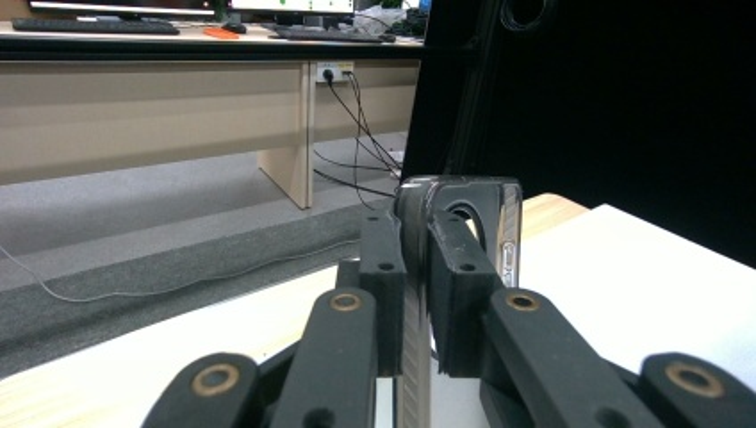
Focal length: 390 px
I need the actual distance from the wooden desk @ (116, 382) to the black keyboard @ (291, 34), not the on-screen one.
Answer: Measured in 3D, the distance from the wooden desk @ (116, 382) to the black keyboard @ (291, 34) is 1465mm.
